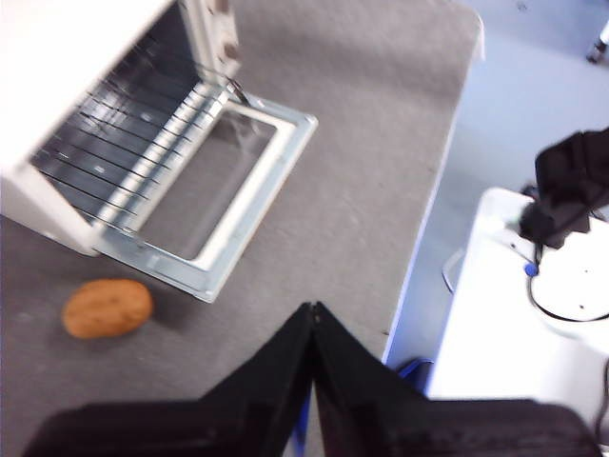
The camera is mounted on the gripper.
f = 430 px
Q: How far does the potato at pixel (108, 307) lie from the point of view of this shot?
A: Roughly 47.5 centimeters.
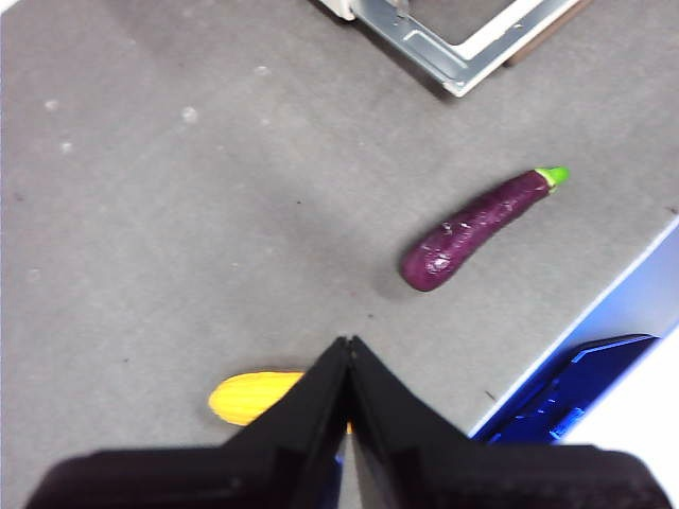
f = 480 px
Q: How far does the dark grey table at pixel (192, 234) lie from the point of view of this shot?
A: Roughly 48.7 centimeters.
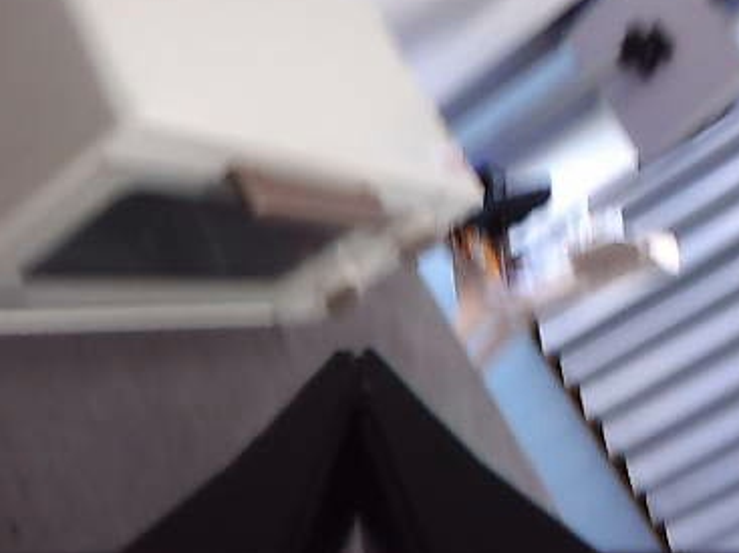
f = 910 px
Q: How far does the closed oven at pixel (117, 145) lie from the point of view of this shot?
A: Roughly 36.7 centimeters.
